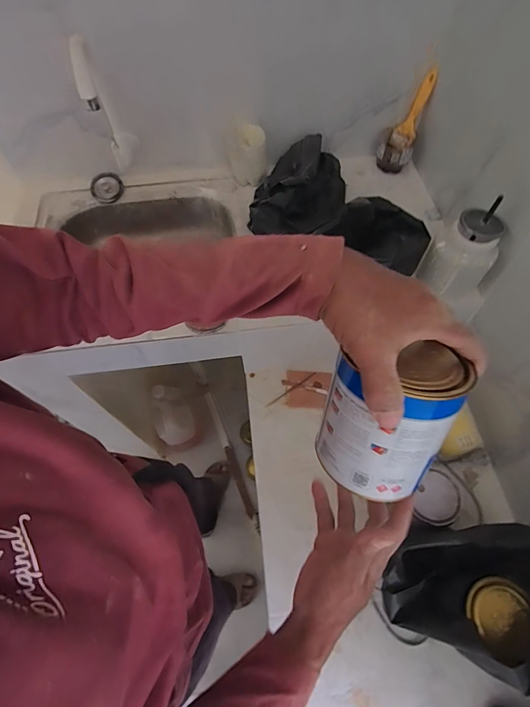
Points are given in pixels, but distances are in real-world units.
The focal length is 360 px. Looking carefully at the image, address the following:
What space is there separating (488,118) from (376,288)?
84.5cm

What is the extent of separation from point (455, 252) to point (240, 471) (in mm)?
1089

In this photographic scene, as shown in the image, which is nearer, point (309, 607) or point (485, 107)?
point (309, 607)

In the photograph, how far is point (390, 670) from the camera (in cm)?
58.7

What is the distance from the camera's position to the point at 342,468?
0.323 meters

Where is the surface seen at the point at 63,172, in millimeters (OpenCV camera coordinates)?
(-495, -442, 881)

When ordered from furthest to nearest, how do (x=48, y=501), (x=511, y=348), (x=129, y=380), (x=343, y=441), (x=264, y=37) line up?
(x=129, y=380) → (x=264, y=37) → (x=511, y=348) → (x=343, y=441) → (x=48, y=501)

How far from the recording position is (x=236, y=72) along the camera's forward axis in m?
0.782

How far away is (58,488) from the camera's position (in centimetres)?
26.1

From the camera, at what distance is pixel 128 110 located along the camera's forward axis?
2.679 ft

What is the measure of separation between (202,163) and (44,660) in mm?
977

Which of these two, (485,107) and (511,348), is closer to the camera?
(511,348)

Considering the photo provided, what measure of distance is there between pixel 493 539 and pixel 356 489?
1.181 feet

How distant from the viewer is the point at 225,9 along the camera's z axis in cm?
68.3

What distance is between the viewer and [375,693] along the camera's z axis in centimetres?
57.0

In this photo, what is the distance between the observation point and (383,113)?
85.4cm

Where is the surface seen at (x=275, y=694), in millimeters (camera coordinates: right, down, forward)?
(10, 307, 318)

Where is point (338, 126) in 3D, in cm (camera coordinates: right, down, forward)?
(18.4, -56.1, 87.9)

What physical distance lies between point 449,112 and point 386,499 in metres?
0.912

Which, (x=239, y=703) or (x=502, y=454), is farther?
(x=502, y=454)

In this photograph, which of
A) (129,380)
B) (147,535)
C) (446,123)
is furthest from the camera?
(129,380)

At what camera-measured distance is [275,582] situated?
2.051 feet

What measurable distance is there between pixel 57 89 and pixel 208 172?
347mm
